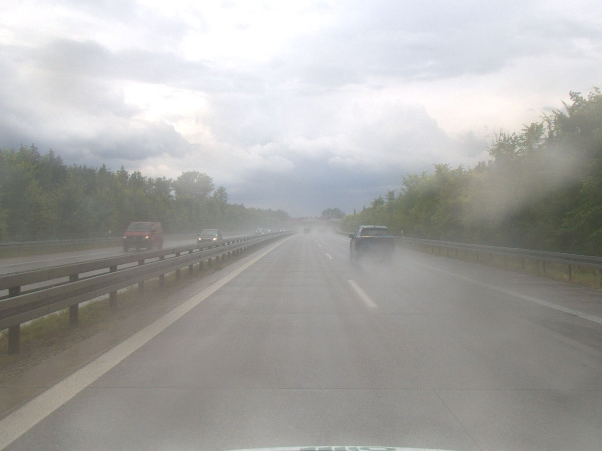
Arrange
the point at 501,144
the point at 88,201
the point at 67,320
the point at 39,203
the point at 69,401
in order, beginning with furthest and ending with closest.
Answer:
the point at 88,201, the point at 39,203, the point at 501,144, the point at 67,320, the point at 69,401

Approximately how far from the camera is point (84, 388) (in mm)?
5830

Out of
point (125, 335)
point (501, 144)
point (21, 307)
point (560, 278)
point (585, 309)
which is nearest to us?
point (21, 307)

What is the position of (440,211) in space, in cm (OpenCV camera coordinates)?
(1066, -103, 4607)

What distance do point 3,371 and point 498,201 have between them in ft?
90.6

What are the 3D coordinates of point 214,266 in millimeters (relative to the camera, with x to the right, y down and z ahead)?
(-3046, 1382, 21463)

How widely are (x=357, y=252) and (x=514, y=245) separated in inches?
500

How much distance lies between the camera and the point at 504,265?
76.5 ft

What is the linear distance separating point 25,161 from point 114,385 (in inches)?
1588

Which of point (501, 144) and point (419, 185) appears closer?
point (501, 144)

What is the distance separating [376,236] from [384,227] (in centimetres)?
49

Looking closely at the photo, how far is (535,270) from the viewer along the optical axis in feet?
68.7

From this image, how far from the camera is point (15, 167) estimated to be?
41.1 metres

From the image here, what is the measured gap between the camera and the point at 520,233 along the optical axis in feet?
98.3

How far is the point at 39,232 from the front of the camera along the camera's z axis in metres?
43.7

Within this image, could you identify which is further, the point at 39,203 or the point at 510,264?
the point at 39,203

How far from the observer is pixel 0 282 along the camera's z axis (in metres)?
7.03

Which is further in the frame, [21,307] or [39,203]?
[39,203]

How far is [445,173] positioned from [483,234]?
9.38m

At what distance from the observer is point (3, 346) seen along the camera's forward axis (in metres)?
8.34

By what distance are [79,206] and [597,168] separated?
41310mm

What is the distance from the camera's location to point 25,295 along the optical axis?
763 cm

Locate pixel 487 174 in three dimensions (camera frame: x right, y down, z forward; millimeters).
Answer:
(11966, -3127, 38745)
